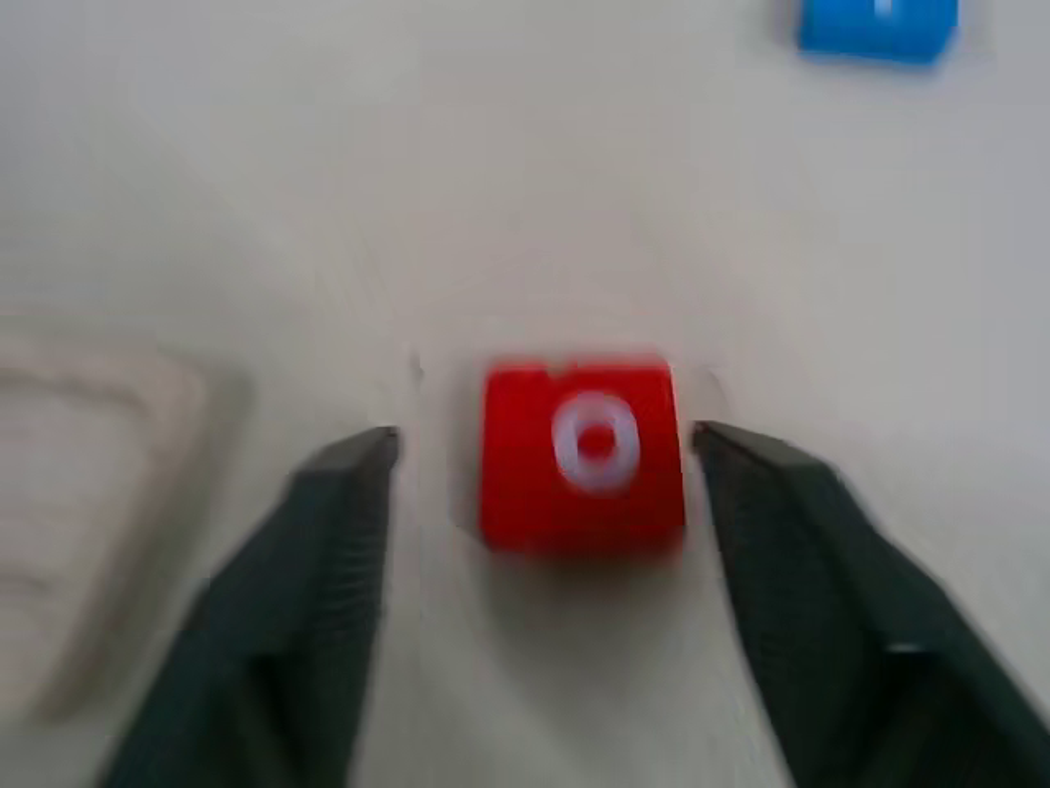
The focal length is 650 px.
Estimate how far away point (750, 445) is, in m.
0.086
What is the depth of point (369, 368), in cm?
13.4
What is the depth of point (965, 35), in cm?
16.0
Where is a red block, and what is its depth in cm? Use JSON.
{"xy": [581, 458], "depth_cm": 11.1}
